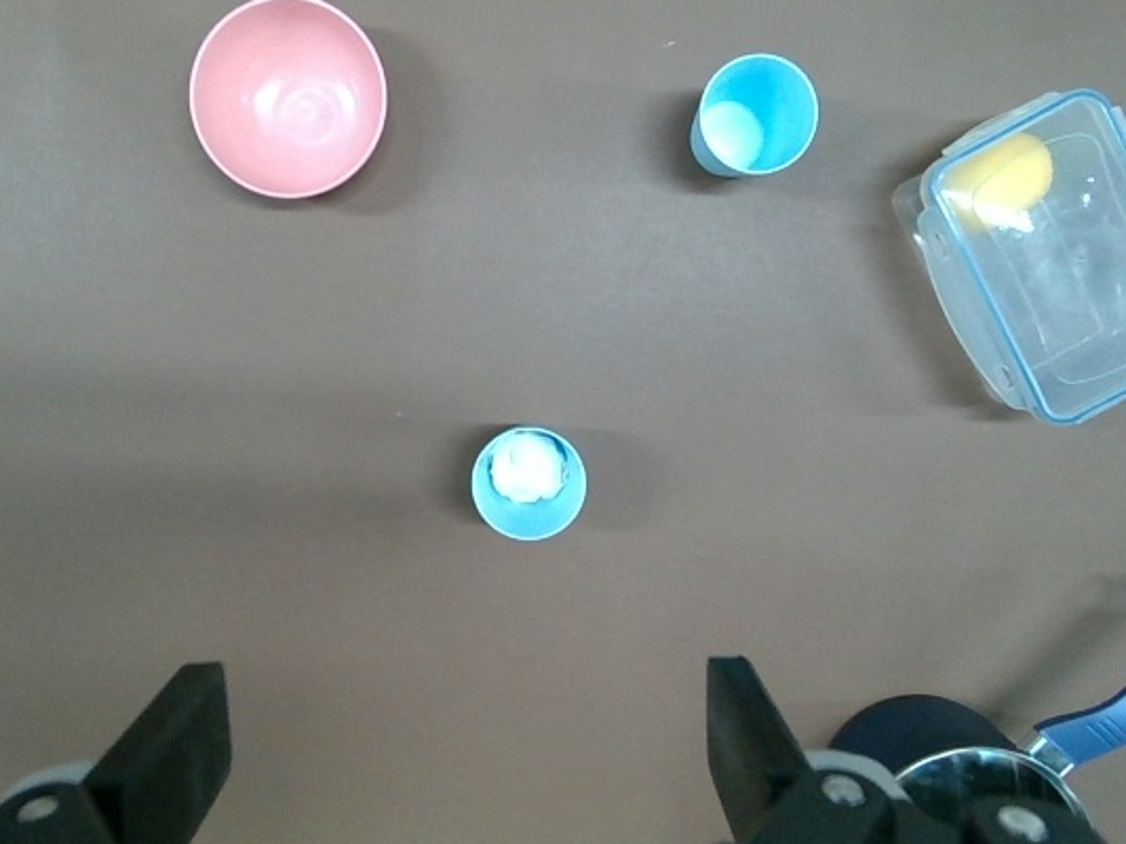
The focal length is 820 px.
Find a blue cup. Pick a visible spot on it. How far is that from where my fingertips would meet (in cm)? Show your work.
Where the fingertips would meet: pixel (470, 669), depth ≈ 16.4 cm
Blue cup: pixel (755, 125), depth ≈ 59.4 cm
Ahead = object depth - fingertip depth = 59.4 - 16.4 = 43.0 cm
Right of the fingertips ≈ 18.0 cm
Down from the fingertips ≈ -24.0 cm
Total distance = √(ahead² + right² + down²) = √(43.0² + 18.0² + (-24.0)²) = 52.4 cm
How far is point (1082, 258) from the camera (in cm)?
56.1
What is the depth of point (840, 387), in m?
0.62
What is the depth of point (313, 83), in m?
0.59
